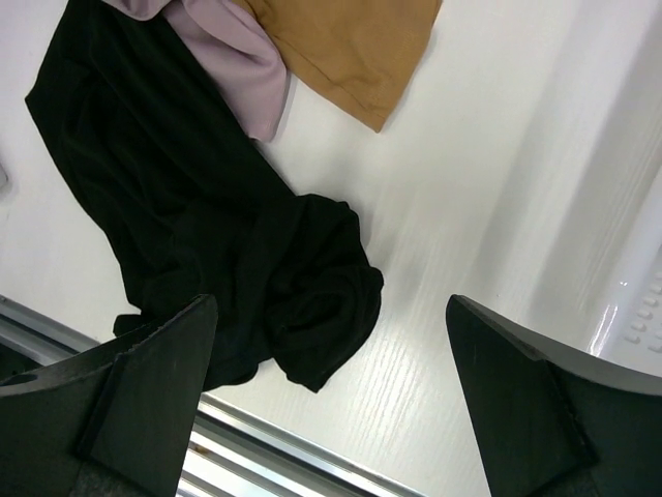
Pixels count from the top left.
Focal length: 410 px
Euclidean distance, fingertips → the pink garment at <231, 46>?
approx. 265 mm

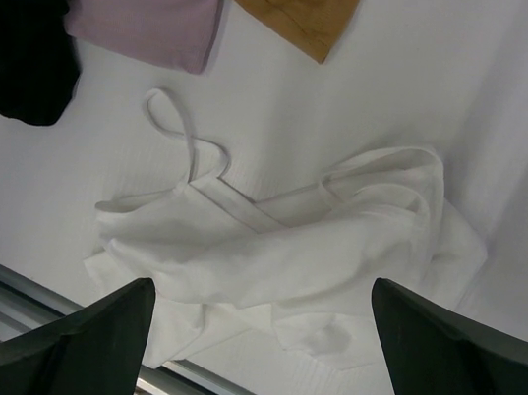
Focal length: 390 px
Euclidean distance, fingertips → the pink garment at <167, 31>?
approx. 230 mm

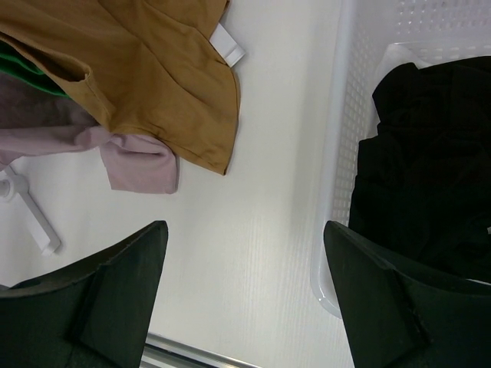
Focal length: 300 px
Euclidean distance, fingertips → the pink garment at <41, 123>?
approx. 412 mm

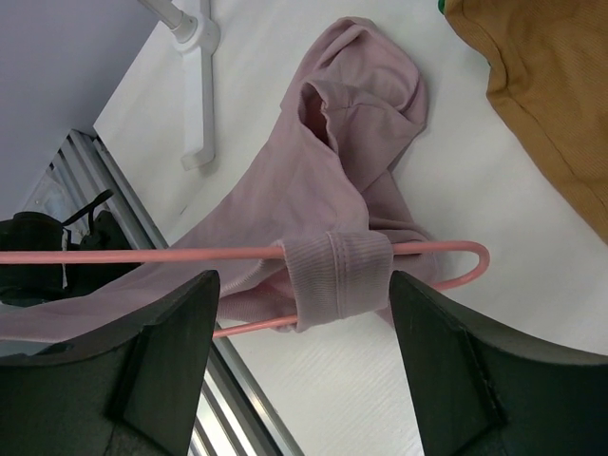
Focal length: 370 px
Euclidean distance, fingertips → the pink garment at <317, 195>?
approx. 147 mm

